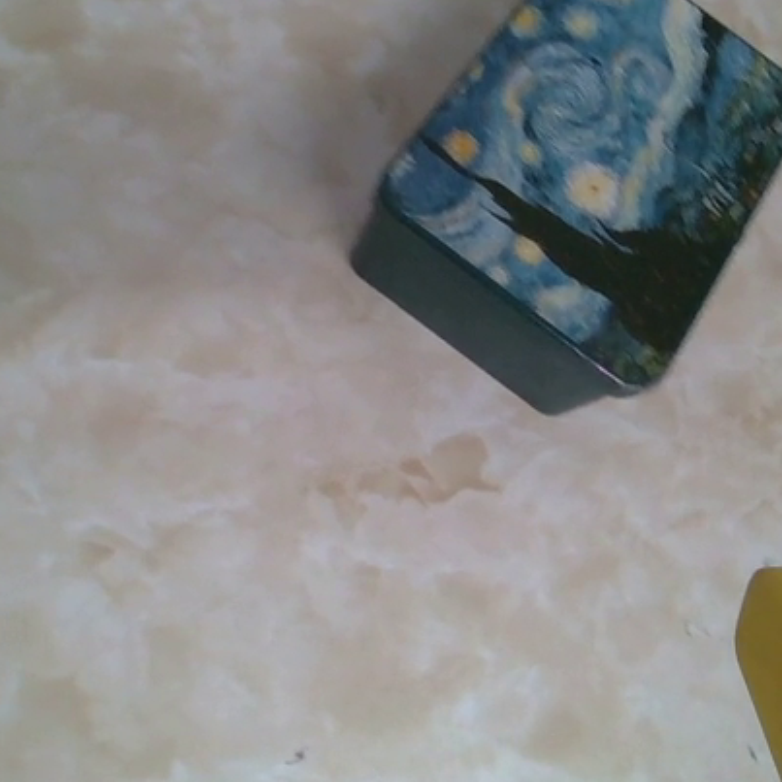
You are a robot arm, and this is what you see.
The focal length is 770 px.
The box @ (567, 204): left or right of the hand?
Right.
What's the range from the camera to the box? A rough figure will do.
0.29 metres.
